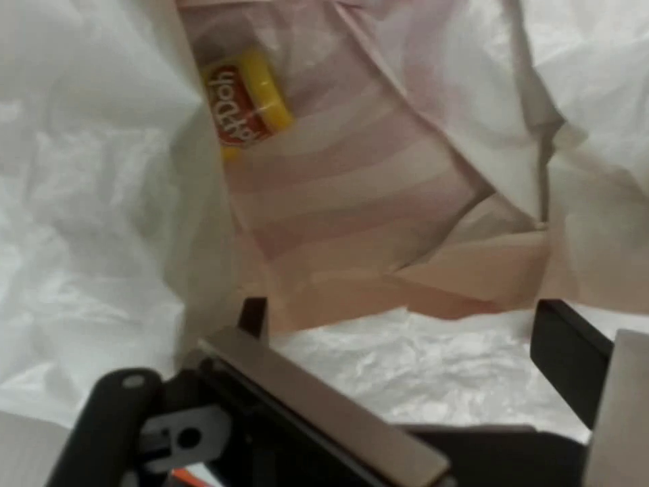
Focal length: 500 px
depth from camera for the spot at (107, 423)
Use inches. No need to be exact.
Roughly 4 inches

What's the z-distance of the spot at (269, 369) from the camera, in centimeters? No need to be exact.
Roughly 10 centimeters

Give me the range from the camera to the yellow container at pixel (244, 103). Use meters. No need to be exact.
Roughly 0.21 meters

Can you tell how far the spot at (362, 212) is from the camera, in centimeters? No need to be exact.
Roughly 29 centimeters

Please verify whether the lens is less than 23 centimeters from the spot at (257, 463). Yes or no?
Yes

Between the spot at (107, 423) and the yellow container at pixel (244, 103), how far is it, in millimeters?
Roughly 154 millimeters

